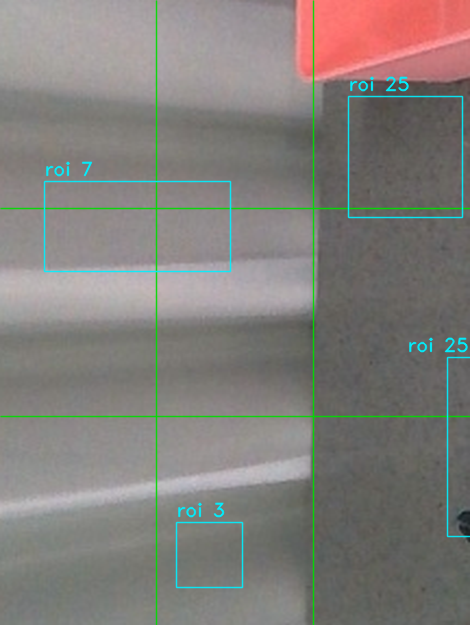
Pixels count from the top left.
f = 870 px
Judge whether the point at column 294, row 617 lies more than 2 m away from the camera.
nope

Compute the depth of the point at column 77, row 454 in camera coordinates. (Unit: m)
Roughly 0.639 m.

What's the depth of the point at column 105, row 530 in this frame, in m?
That's 0.678 m.

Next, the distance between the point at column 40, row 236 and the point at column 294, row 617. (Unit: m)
~0.382 m

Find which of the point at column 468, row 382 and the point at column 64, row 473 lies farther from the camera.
I'd go with the point at column 64, row 473.

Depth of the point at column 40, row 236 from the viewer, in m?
I'd estimate 0.600 m.

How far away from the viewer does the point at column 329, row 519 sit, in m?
Depth: 0.702 m.

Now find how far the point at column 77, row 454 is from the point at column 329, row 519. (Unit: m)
Around 0.208 m.

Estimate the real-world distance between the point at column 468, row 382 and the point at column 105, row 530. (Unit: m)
Roughly 0.305 m in a straight line.

